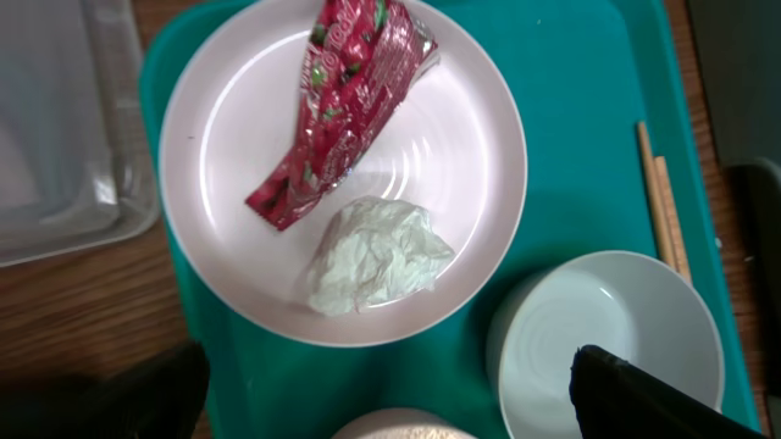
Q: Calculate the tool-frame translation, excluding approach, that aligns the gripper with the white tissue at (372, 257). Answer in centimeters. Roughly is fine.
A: 1 cm to the left; 3 cm down
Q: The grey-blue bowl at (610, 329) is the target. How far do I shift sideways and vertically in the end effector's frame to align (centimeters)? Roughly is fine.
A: 13 cm to the right; 9 cm down
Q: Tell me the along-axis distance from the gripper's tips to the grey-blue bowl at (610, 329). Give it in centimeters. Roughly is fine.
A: 11 cm
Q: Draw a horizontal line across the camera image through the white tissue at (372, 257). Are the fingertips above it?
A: no
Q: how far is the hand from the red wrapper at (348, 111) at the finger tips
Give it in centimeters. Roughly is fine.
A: 14 cm
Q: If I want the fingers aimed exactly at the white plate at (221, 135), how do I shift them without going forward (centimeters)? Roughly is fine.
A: 9 cm to the left; 2 cm up
